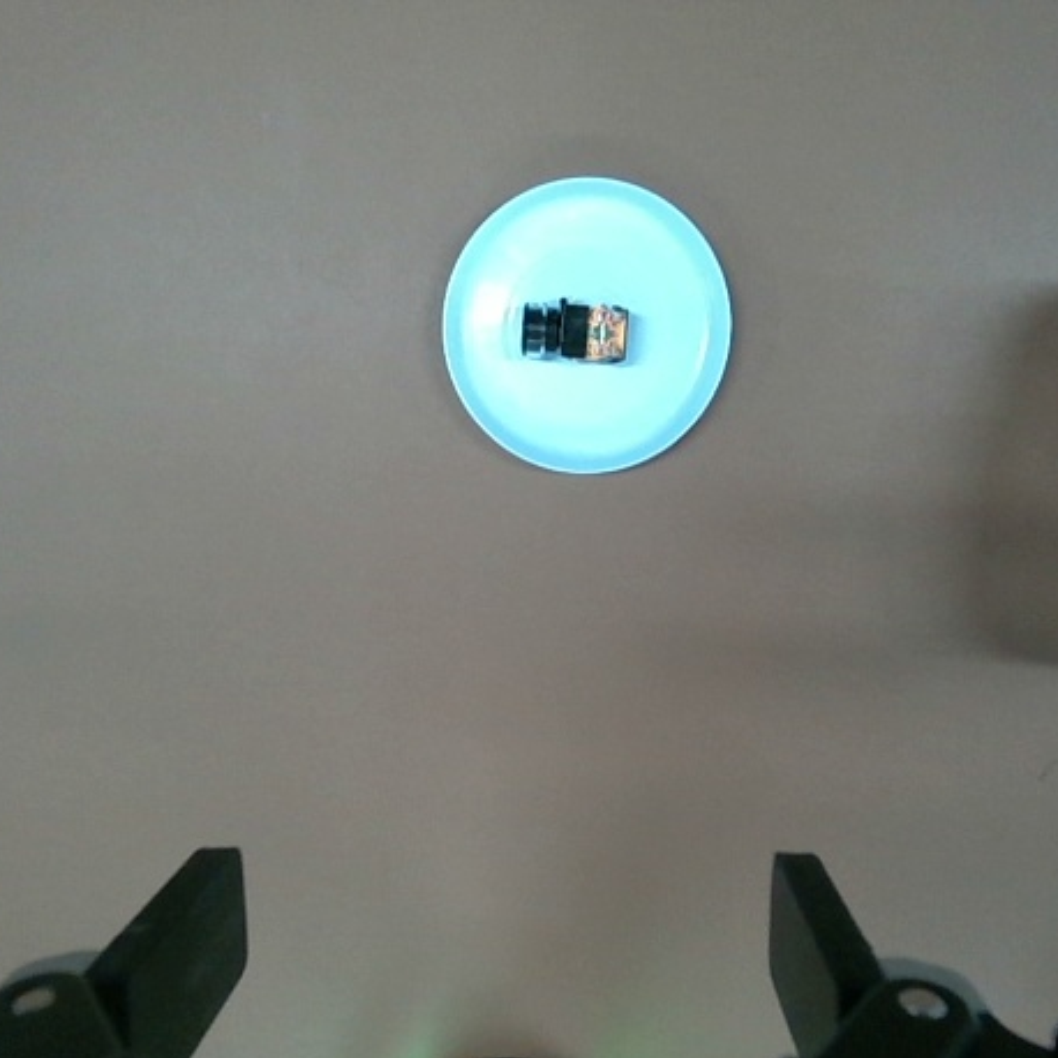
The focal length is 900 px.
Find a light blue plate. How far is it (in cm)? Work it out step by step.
Pixel: (590, 241)
Edges: (587, 179), (587, 472)
Span in the image = 472 − 179 = 293 px
Actual span ≈ 18.5 cm
Depth = focal length × actual span / span in the image = 900 × 18.5 / 293 = 56.8 cm
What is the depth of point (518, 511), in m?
0.618
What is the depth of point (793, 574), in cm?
61.9
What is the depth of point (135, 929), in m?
0.121
